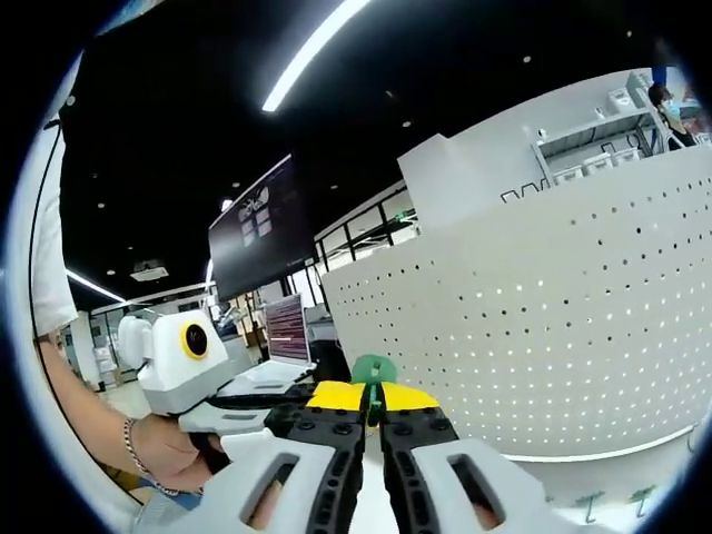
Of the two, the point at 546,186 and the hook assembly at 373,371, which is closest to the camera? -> hook assembly at 373,371
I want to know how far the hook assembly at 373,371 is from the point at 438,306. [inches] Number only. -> 8.1
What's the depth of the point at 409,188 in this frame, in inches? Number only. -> 114.2
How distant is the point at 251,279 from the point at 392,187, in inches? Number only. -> 136.7
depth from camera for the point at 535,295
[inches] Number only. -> 8.1
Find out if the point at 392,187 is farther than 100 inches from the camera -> Yes
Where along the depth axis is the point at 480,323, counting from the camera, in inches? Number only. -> 10.3
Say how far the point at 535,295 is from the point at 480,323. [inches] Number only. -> 3.1
